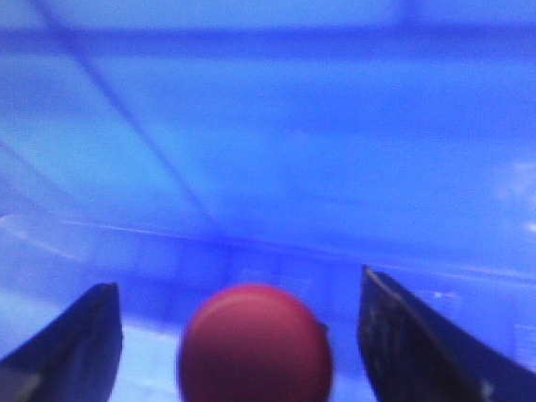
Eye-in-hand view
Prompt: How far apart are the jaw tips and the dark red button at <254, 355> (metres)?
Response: Looks like 0.012 metres.

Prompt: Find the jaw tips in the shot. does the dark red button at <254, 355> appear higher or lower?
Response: In the shot, the dark red button at <254, 355> appears lower than the jaw tips.

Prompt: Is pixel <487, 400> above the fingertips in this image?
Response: No.

